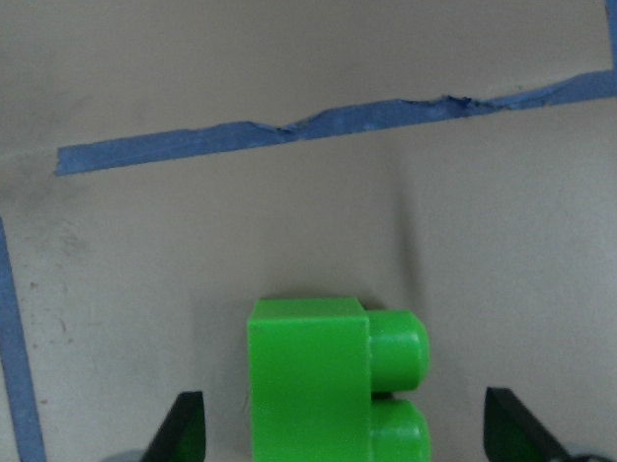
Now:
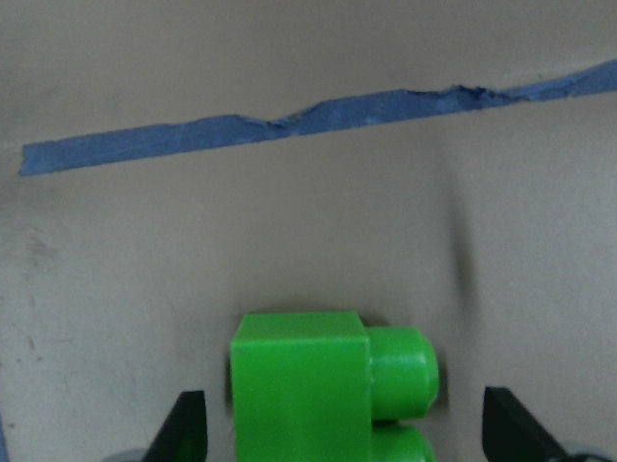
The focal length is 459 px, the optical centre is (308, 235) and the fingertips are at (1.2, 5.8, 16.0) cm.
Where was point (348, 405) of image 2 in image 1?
[350, 377]
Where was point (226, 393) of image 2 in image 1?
[239, 371]
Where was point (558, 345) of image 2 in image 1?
[538, 328]
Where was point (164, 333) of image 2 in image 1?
[184, 317]
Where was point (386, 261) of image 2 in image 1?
[383, 251]
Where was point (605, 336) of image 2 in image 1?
[581, 320]
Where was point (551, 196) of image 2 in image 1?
[531, 195]
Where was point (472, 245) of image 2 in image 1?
[460, 238]
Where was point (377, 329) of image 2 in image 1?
[375, 311]
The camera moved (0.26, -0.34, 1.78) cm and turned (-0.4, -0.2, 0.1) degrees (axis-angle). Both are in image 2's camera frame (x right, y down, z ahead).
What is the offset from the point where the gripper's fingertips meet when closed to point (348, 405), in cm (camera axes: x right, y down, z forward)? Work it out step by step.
Same point in image 1: (350, 377)
Lens distortion: small
Without the rotation = (350, 377) rotated by (0.4, 0.2, -0.1) degrees = (352, 373)
Disparity in y = 373 - 405 = -32 px
Pixels from centre = 373 - 235 = 138 px
Depth = (focal length · move down - pixels from centre · move ahead) / disparity = (459 · (-0.34) - 138 · 1.78) / (-32) = (-156.06 - 245.64) / (-32) = -401.7 / (-32) = 12.6 cm
Right of the camera = (x - centre x) · depth / focal length = (348 - 308) · 12.6 / 459 = 1.1 cm
Down from the camera = (y - centre y) · depth / focal length = (405 - 235) · 12.6 / 459 = 4.7 cm
Offset = (right, down, depth) - fingertips = (1.1, 4.7, 12.6) - (1.2, 5.8, 16.0) = (-0.1, -1.1, -3.4) cm
Would the fingertips close on that exact spot? maybe
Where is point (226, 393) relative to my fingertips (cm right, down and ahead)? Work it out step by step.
Same point in image 1: (239, 371)
Lens distortion: small
Without the rotation = (239, 371) rotated by (0.4, 0.2, -0.1) degrees = (241, 368)
Disparity in y = 368 - 393 = -25 px
Pixels from centre = 368 - 235 = 133 px
Depth = (focal length · move down - pixels from centre · move ahead) / disparity = (459 · (-0.34) - 133 · 1.78) / (-25) = (-156.06 - 236.74) / (-25) = -392.8 / (-25) = 15.7 cm
Right of the camera = (x - centre x) · depth / focal length = (226 - 308) · 15.7 / 459 = -2.8 cm
Down from the camera = (y - centre y) · depth / focal length = (393 - 235) · 15.7 / 459 = 5.4 cm
Offset = (right, down, depth) - fingertips = (-2.8, 5.4, 15.7) - (1.2, 5.8, 16.0) = (-4.0, -0.4, -0.3) cm
Would the fingertips close on that exact spot? maybe
